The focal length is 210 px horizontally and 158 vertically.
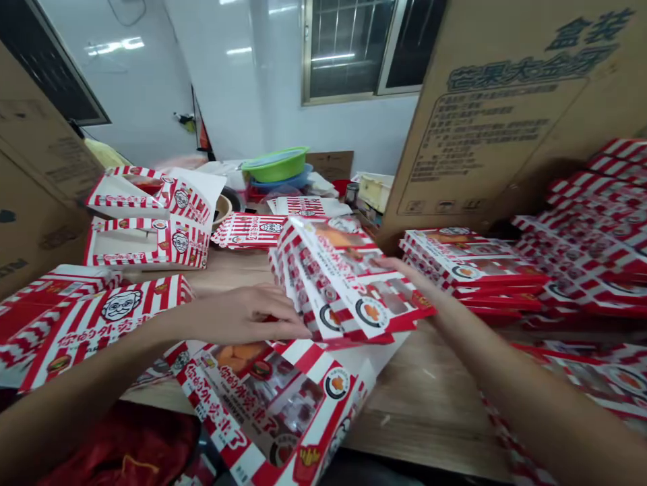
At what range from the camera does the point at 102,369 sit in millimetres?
132

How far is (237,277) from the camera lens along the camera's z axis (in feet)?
1.746

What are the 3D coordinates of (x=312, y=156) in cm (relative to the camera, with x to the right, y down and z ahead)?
(-10.3, -100.8, 188.9)

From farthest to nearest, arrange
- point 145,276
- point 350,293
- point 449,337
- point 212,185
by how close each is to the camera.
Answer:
point 212,185
point 145,276
point 449,337
point 350,293

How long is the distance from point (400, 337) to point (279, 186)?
762 millimetres

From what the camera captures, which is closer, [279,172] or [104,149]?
[279,172]

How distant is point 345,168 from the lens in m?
2.010

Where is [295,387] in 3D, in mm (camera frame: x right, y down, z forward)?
(-36, 238, 266)

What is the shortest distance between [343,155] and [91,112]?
2222mm

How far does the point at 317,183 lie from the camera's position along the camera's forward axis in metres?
0.984

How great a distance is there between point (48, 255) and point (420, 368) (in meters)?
0.855

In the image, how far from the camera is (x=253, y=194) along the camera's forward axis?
0.942m

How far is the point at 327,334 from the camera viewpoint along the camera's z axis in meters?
0.225

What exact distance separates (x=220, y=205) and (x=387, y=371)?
820mm

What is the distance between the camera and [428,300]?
1.008 ft

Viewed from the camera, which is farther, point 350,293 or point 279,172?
point 279,172

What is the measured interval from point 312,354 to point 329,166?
6.801ft

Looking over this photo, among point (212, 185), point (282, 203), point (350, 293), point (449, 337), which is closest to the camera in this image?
point (350, 293)

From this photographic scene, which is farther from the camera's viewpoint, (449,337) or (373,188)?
(373,188)

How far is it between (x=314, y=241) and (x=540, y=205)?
20.61 inches

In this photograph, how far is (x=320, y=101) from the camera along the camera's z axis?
5.353 feet

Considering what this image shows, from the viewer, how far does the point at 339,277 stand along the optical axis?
0.247 metres

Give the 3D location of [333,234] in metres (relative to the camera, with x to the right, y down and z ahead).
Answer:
(0.011, -0.016, 0.309)
